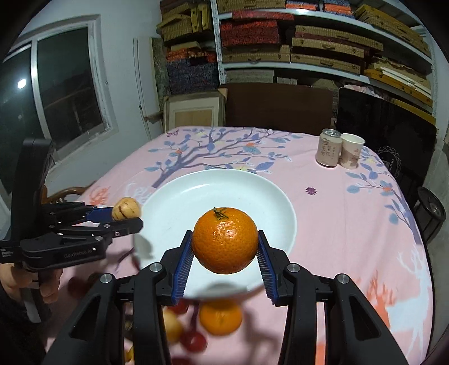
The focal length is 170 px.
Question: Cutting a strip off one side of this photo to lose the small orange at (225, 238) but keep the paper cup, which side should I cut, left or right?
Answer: Left

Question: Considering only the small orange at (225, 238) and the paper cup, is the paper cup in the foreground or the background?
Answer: The background

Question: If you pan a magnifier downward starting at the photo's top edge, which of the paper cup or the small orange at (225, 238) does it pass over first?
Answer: The paper cup

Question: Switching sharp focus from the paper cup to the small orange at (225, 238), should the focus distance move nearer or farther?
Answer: Nearer

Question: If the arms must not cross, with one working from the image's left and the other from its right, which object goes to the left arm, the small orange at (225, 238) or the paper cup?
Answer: The small orange

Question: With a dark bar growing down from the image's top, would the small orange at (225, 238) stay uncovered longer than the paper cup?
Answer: Yes

